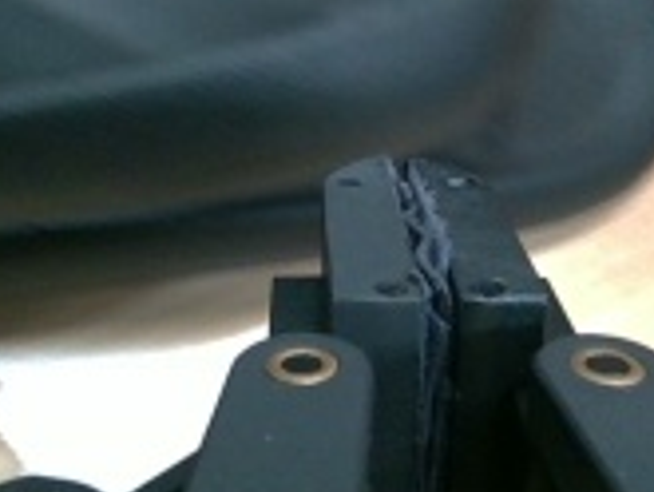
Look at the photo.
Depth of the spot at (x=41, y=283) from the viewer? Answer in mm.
149 millimetres
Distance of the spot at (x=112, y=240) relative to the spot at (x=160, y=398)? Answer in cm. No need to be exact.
3 centimetres
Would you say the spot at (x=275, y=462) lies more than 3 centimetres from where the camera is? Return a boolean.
True
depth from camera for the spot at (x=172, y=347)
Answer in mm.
153 millimetres
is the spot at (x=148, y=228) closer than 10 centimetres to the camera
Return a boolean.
False
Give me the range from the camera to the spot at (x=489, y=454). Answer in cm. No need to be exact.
8 centimetres
